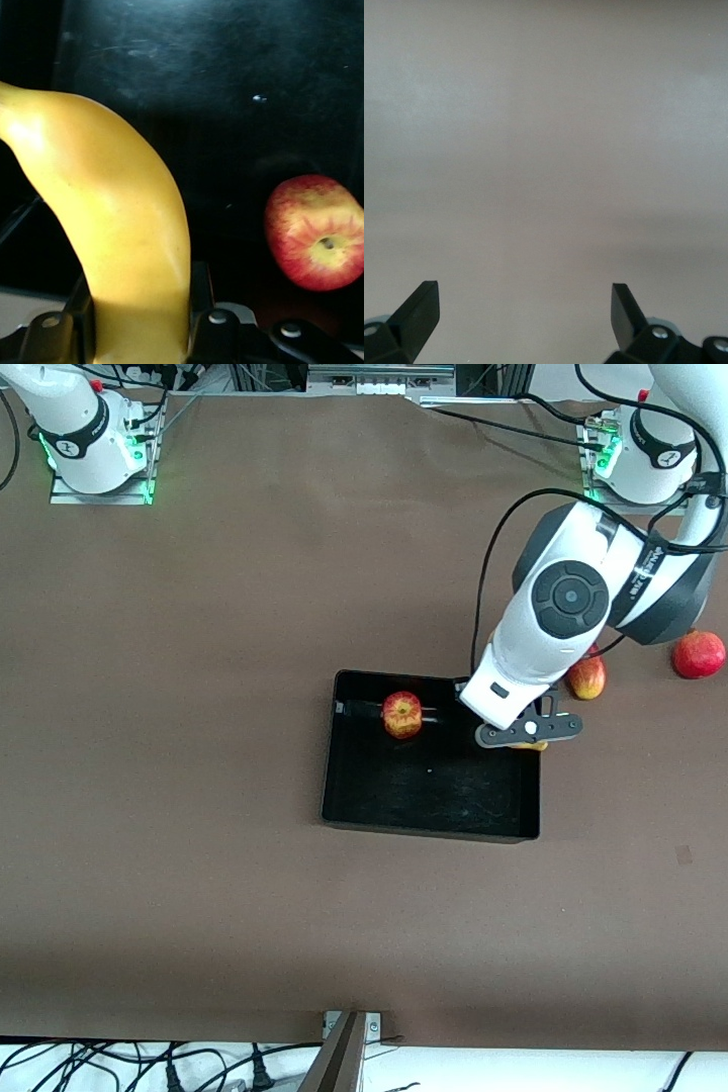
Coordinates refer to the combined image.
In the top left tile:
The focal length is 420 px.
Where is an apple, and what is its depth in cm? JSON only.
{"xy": [319, 231], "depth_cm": 27.8}
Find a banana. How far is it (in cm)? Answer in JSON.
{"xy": [107, 222], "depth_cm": 12.3}
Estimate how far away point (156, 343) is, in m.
0.127
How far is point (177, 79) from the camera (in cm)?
30.3
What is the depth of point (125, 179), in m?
0.126
